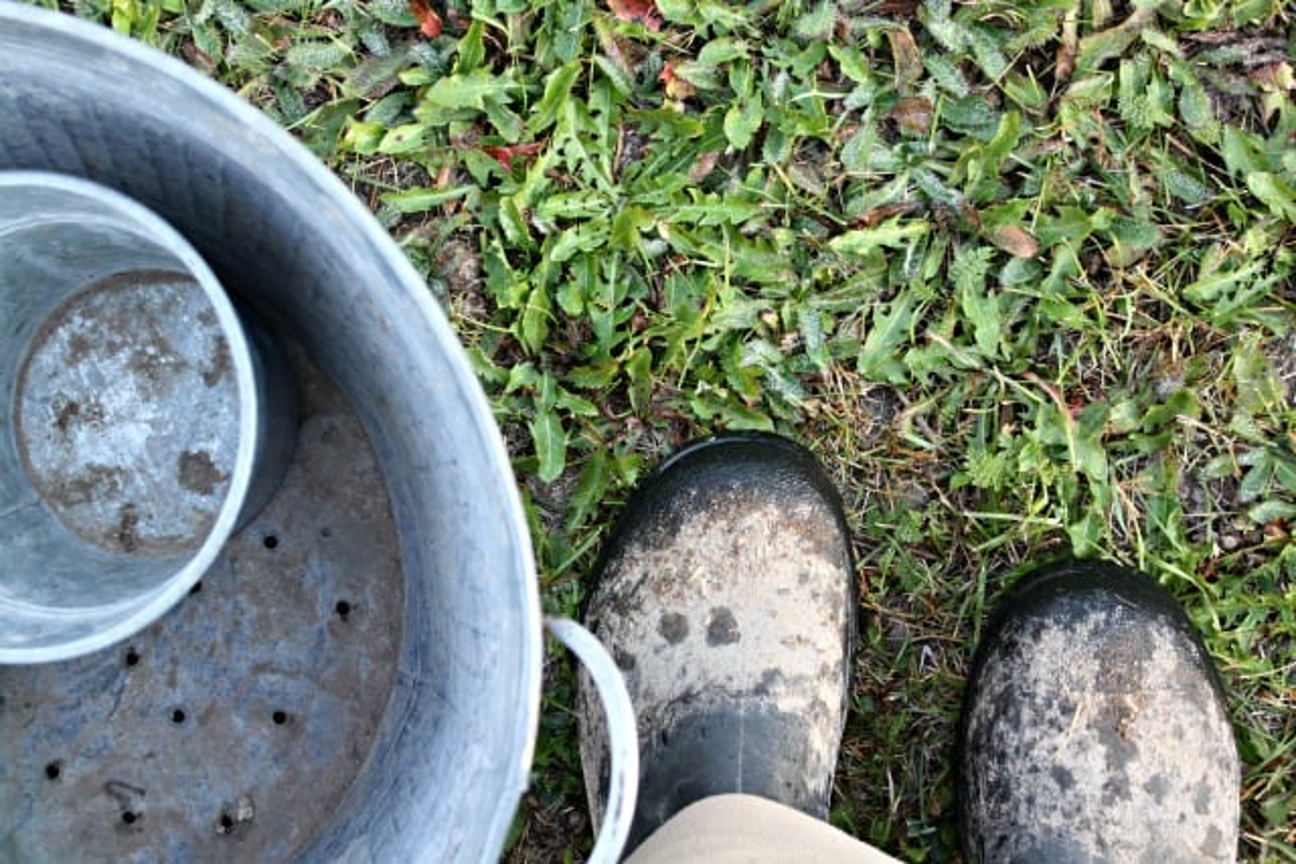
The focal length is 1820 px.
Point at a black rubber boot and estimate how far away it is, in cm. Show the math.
Location: (727, 630)
Opposite edges: (707, 796), (748, 436)
Size in pixels = sqrt((748 - 707)**2 + (796 - 436)**2) = 362 px
Actual size ~ 15.5 cm
Distance from the camera = focal length * actual size / size in pixels = 1820 * 15.5 / 362 = 77.9 cm
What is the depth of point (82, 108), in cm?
63.5
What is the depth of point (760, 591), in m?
0.778
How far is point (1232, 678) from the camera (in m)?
0.798
